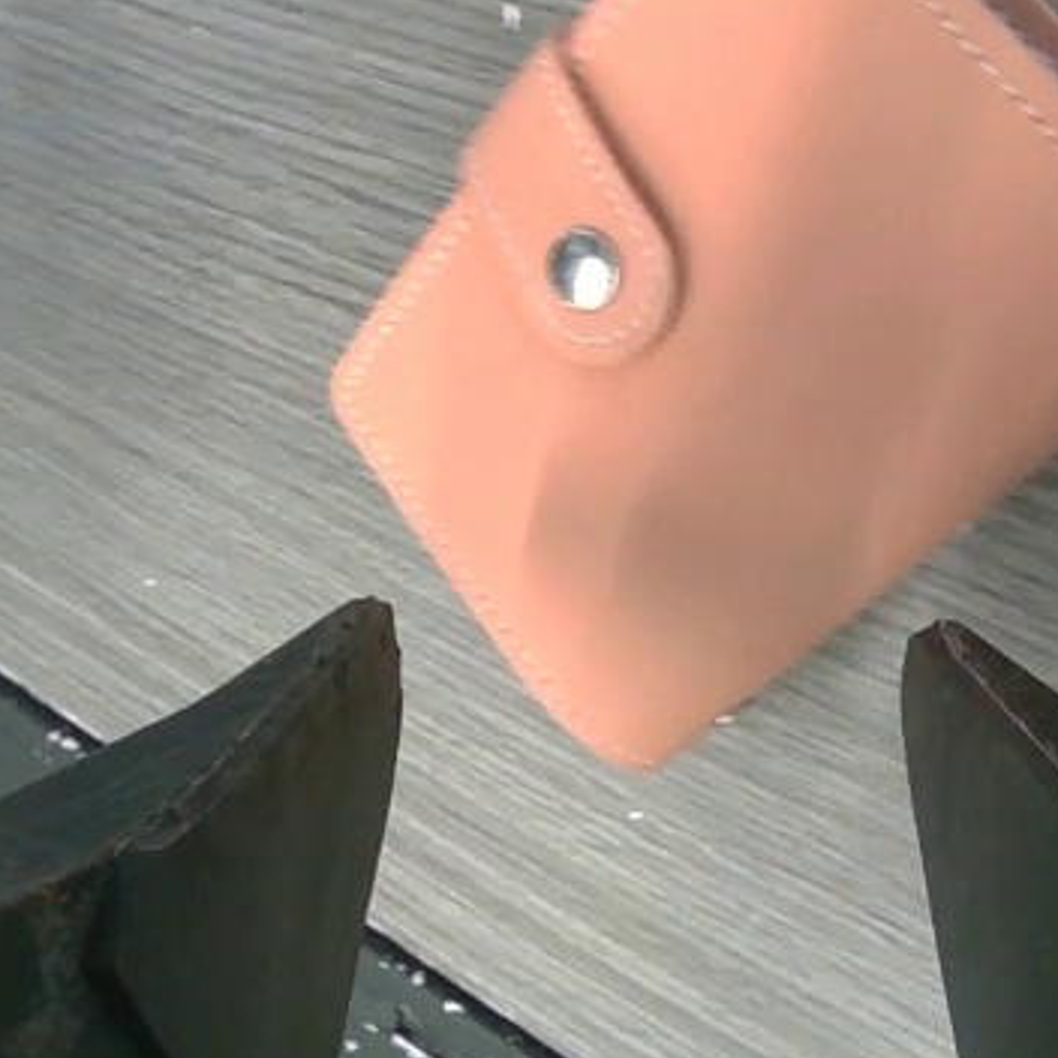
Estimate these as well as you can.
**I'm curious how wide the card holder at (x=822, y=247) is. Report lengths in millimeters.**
107

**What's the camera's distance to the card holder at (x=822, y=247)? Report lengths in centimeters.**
14.6

